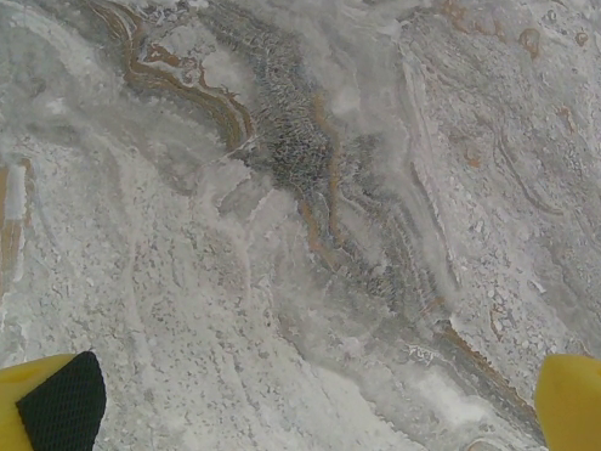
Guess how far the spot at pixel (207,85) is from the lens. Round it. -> 7 in.
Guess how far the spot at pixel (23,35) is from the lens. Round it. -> 7 in.
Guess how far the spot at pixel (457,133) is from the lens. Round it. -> 9 in.
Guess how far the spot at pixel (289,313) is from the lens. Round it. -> 7 in.
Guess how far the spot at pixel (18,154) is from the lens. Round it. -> 7 in.
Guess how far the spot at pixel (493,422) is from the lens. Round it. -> 8 in.
